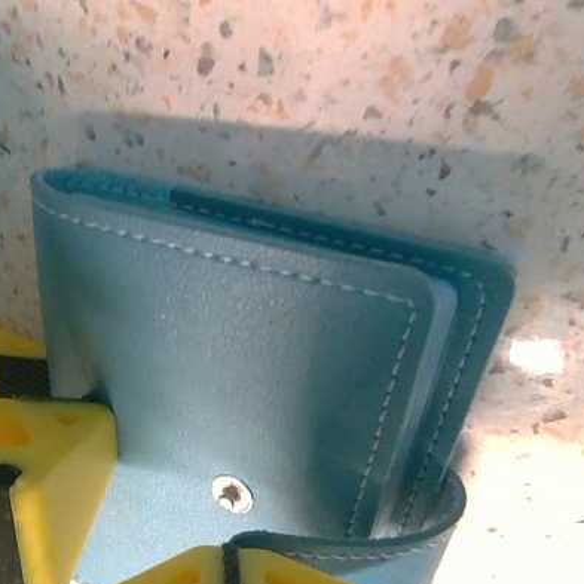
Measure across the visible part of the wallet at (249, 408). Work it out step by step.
Actual span ≈ 8.0 cm
Opposite edges: (49, 369), (453, 448)
Span in pixels = √((453 − 49)² + (448 − 369)²) = 412 px
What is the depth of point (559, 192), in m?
0.081
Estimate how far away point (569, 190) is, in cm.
8.1
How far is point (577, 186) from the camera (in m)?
0.080
